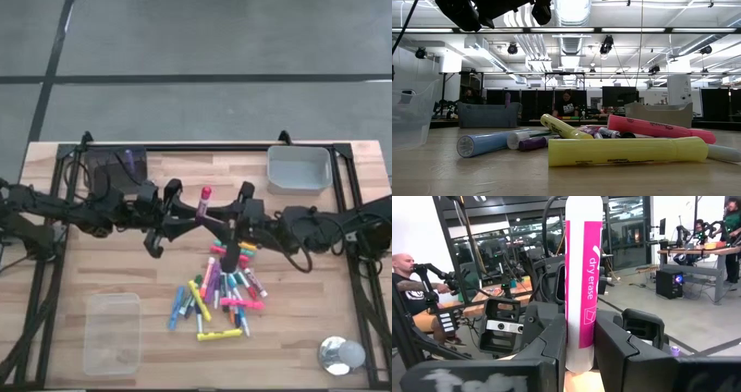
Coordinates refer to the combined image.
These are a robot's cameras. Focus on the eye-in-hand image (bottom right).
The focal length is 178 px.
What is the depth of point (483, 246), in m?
4.506
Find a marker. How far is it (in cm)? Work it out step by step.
Pixel: (582, 278)
Opposite edges: (565, 284), (597, 284)
Apparent span = 597 - 565 = 32 px
True span ~ 1.6 cm
Distance = focal length * true span / apparent span = 178 * 1.6 / 32 = 8.9 cm
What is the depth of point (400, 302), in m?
0.432
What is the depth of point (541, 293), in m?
0.265
